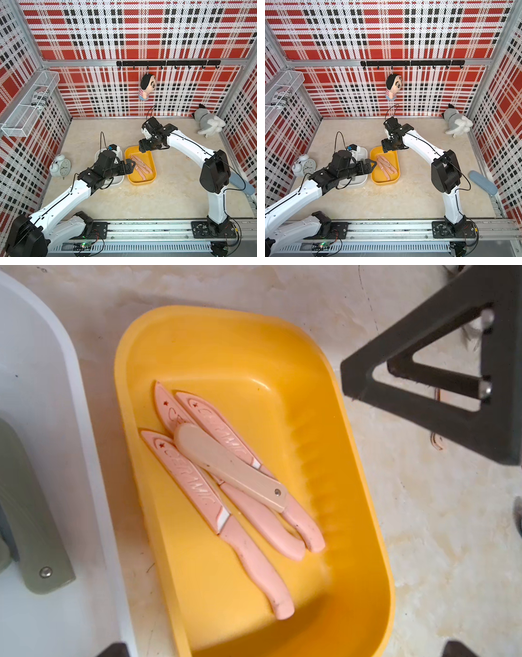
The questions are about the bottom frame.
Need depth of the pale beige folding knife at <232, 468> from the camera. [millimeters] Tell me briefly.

Around 252 mm.

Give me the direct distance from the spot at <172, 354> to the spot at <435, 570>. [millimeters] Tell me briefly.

Roughly 357 mm.

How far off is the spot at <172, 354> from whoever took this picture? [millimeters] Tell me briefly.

240 mm from the camera.

